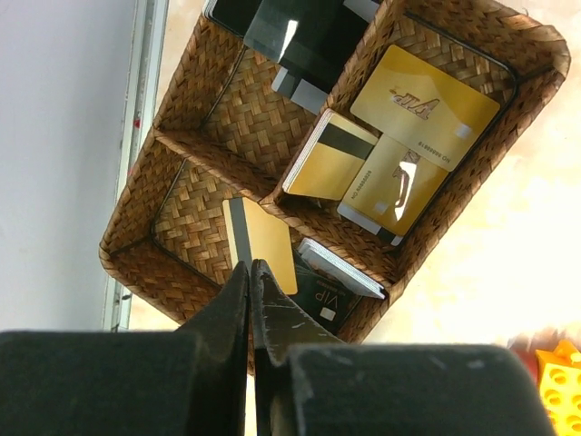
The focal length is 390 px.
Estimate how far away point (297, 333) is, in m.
0.08
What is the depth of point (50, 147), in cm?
32.2
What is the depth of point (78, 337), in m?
0.03
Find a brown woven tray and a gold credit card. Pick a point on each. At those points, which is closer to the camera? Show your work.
Brown woven tray: pixel (225, 138), depth ~ 32.9 cm
Gold credit card: pixel (399, 179), depth ~ 29.1 cm
Comparison: 29.1 < 32.9
Closer to the camera: gold credit card
